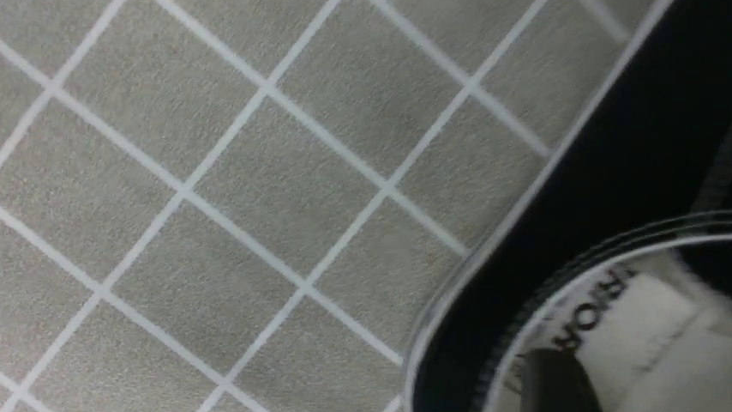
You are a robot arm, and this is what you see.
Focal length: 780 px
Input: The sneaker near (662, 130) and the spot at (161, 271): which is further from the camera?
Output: The spot at (161, 271).
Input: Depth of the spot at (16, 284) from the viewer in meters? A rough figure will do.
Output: 0.24 metres.
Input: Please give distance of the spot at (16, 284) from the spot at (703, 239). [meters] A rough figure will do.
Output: 0.20 metres.
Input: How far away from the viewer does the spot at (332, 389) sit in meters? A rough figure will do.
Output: 0.25 metres.
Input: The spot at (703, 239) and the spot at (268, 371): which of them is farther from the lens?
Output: The spot at (268, 371).
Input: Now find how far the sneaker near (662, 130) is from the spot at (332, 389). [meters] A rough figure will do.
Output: 0.13 metres.
